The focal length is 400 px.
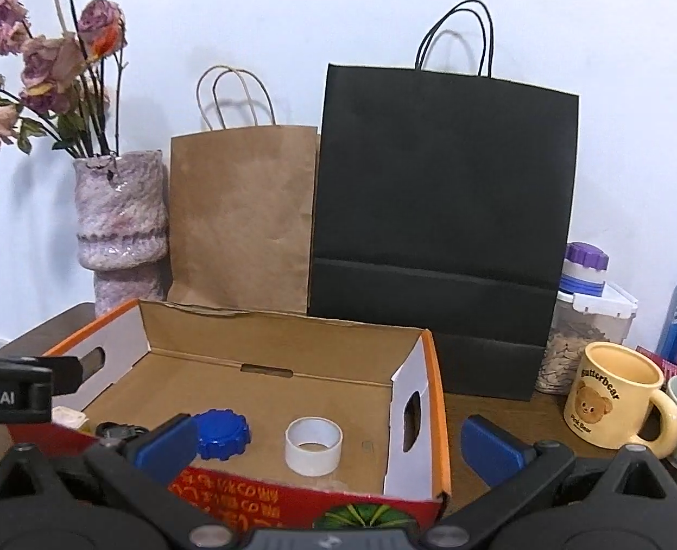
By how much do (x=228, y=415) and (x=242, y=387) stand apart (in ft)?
0.248

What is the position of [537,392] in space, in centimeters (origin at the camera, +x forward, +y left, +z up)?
(41.1, -23.1, -13.0)

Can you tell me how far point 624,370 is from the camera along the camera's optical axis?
0.351m

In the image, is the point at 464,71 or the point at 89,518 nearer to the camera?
the point at 89,518

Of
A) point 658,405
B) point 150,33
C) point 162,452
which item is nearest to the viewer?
point 162,452

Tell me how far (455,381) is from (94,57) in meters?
0.486

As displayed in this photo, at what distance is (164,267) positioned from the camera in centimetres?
54.2

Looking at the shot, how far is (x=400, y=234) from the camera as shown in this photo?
0.391 m

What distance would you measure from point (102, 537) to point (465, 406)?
0.394m

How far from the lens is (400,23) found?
431 mm

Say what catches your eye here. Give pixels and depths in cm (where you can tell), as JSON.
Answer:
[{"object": "yellow mug", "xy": [613, 398], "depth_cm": 30.0}, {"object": "jar", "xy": [583, 333], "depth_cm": 37.7}, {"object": "ring", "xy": [314, 445]}, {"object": "cap", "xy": [222, 433], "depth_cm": 29.6}]

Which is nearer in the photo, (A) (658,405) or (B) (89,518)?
(B) (89,518)

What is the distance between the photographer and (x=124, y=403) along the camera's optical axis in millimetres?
345

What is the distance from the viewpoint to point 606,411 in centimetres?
30.5

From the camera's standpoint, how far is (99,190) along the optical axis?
16.87 inches

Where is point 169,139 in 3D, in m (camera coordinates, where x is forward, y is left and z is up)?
(0.528, 0.242, 0.202)

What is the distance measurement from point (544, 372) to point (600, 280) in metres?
0.122

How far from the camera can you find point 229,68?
0.447 metres
